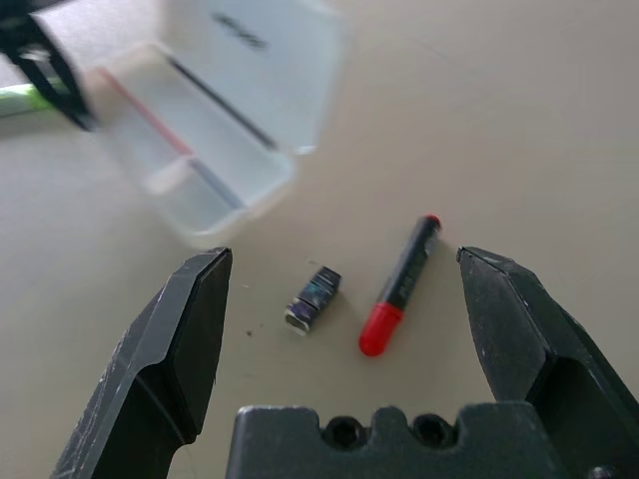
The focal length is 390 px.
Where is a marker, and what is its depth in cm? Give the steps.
Pixel: (386, 313)
Edge pixels: (389, 279), (412, 290)
Size in pixels = √((412 − 389)² + (290 − 279)²) = 25 px
Real size ≈ 1.6 cm
Distance = focal length × real size ÷ size in pixels = 390 × 1.6 ÷ 25 = 25.0 cm
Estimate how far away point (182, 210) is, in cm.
27.9
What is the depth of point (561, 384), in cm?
7.6
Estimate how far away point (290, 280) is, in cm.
26.4
